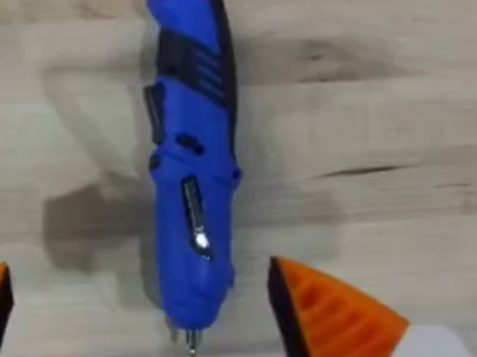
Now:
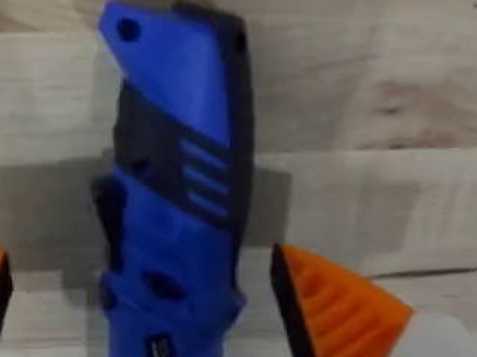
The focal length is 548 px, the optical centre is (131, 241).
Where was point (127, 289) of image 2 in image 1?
[167, 150]
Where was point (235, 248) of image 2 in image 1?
[232, 127]
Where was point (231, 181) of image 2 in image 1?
[223, 75]
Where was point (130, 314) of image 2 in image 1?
[169, 167]
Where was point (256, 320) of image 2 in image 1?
[253, 211]
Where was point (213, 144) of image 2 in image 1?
[211, 52]
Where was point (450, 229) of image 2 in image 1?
[371, 137]
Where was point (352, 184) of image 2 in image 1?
[301, 106]
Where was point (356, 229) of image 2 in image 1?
[309, 138]
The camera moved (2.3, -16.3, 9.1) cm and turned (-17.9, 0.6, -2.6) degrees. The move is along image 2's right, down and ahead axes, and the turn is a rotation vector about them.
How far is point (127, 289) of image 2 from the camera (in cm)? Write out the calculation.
Same point in image 1: (167, 150)
Lens distortion: small
Corrected for the turn = (167, 150) rotated by (17.9, -0.6, 2.6) degrees = (174, -40)
Disparity in y = -40 - 289 = -329 px
Pixels from centre = -40 - 241 = -281 px
Depth = (focal length · move down - pixels from centre · move ahead) / disparity = (548 · (-16.3) - (-281) · 9.1) / (-329) = (-8932.4 - (-2557.1)) / (-329) = -6375.3 / (-329) = 19.4 cm
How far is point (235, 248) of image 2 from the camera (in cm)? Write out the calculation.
Same point in image 1: (232, 127)
Lens distortion: small
Corrected for the turn = (232, 127) rotated by (17.9, -0.6, 2.6) degrees = (248, -65)
Disparity in y = -65 - 248 = -313 px
Pixels from centre = -65 - 241 = -306 px
Depth = (focal length · move down - pixels from centre · move ahead) / disparity = (548 · (-16.3) - (-306) · 9.1) / (-313) = (-8932.4 - (-2784.6)) / (-313) = -6147.8 / (-313) = 19.6 cm
